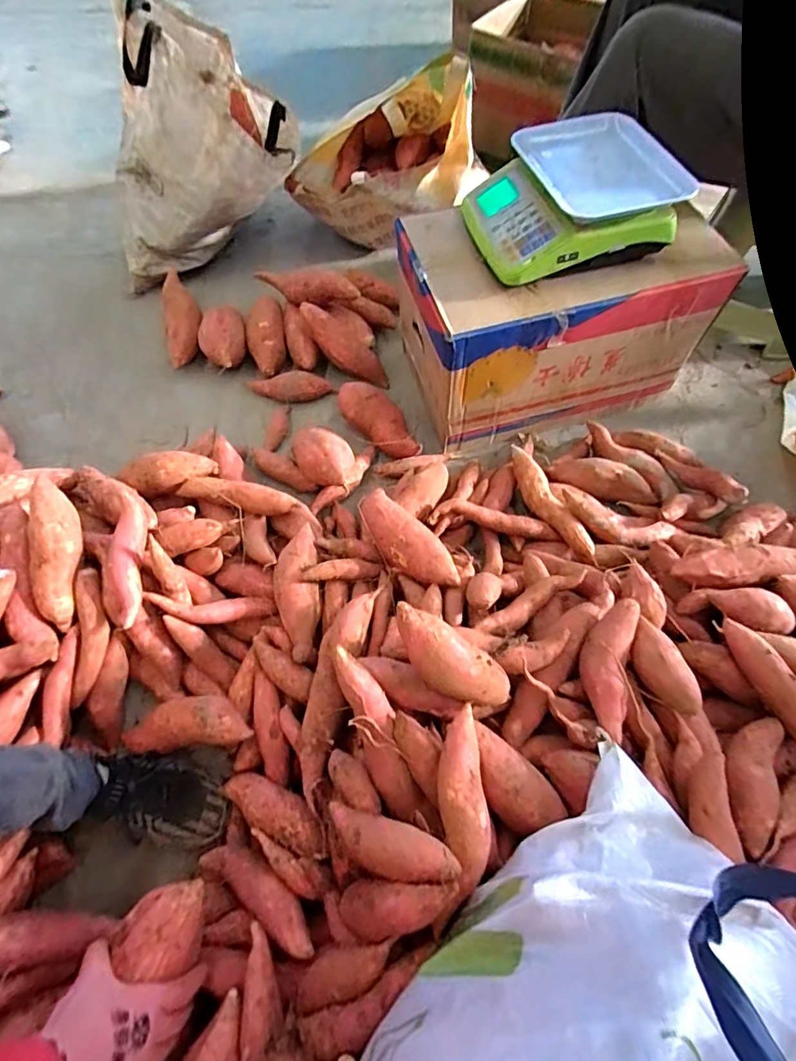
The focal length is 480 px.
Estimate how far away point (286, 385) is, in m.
0.940
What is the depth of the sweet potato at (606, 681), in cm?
53.6
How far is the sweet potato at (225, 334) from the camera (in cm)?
99.3
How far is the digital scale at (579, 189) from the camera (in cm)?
67.8
